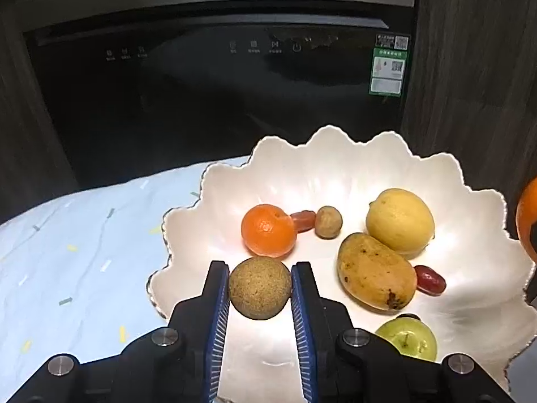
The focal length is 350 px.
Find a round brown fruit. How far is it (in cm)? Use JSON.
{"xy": [258, 286], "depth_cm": 10.9}
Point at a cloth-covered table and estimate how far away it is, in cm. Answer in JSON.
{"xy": [49, 286], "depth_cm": 27.8}
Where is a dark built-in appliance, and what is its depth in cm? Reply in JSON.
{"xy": [219, 81], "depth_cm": 46.3}
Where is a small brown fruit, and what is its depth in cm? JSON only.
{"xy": [329, 221], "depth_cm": 29.6}
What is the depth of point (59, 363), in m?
0.062
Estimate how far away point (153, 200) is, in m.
0.364
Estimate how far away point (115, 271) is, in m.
0.296
